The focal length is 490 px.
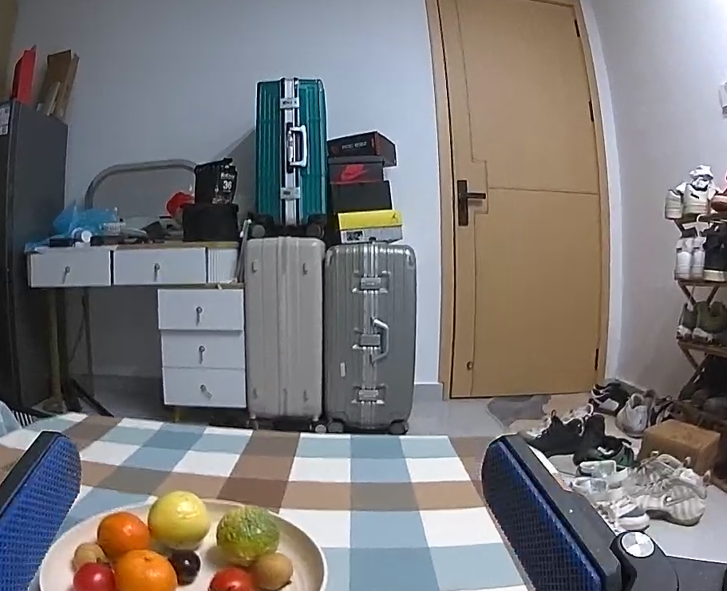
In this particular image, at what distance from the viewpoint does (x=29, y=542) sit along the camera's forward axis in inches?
2.68

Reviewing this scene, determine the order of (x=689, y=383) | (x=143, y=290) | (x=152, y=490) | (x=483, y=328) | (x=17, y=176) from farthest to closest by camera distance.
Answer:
(x=483, y=328)
(x=143, y=290)
(x=17, y=176)
(x=689, y=383)
(x=152, y=490)

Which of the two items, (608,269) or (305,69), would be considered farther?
(608,269)

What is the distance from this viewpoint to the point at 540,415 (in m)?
2.226

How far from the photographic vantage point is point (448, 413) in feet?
7.545

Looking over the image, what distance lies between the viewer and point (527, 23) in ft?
8.016

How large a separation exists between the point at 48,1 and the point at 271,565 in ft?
10.961

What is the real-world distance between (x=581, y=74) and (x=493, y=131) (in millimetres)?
753

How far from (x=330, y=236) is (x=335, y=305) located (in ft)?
1.009

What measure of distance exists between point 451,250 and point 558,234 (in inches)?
24.92

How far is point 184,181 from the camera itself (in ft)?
7.437

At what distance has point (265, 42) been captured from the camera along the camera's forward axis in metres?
2.321

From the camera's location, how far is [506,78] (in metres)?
2.443

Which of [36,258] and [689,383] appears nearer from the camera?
[689,383]

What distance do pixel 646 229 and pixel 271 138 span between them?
194.6 centimetres

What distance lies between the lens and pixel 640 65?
2.119 m

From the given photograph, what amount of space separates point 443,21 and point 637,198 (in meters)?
1.426

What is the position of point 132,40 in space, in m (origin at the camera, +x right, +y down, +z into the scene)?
(-1.241, -1.464, 2.252)

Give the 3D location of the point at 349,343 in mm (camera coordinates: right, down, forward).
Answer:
(-54, 185, 1886)

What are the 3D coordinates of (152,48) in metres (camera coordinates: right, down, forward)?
(-1.113, -1.389, 2.267)

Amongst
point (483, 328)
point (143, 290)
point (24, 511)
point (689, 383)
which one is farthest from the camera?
point (483, 328)

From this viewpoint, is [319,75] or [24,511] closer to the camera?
[24,511]

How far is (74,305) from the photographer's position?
2.220 metres
